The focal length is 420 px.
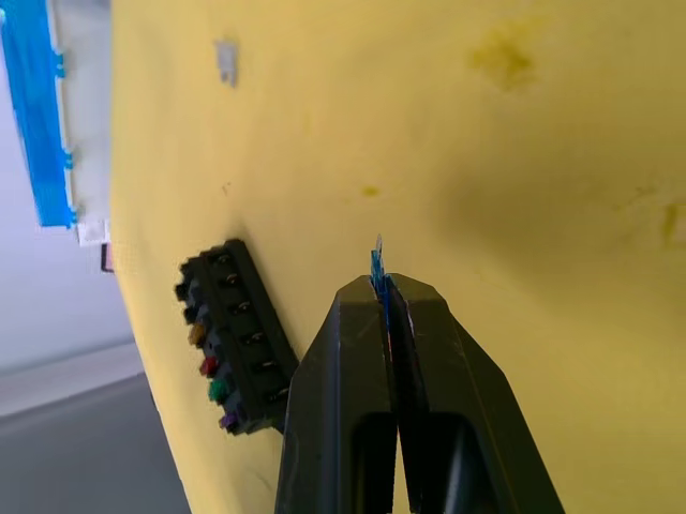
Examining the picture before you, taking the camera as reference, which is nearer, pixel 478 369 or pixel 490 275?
pixel 478 369

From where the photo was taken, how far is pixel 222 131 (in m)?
0.221

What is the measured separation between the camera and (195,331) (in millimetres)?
215

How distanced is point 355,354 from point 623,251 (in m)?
0.052

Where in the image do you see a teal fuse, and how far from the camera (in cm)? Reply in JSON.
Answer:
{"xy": [375, 260], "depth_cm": 10.7}

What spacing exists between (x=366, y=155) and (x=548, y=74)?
0.059 metres

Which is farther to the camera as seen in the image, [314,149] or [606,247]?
[314,149]

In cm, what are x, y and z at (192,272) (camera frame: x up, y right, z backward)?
(-1.0, -8.0, -22.3)

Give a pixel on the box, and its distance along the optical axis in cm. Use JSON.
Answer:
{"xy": [233, 334], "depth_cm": 20.2}

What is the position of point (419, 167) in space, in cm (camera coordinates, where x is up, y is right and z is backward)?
(2.2, 2.0, -11.0)

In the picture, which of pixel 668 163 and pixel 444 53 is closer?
pixel 668 163

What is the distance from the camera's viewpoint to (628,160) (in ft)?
0.234

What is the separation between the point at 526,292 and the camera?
0.089m

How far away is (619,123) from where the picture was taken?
0.071 meters

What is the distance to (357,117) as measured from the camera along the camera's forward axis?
0.421 ft

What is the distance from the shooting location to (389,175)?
0.395 ft

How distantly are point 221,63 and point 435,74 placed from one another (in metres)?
0.141

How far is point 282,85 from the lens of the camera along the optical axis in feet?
0.537

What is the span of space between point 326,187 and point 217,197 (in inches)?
4.50
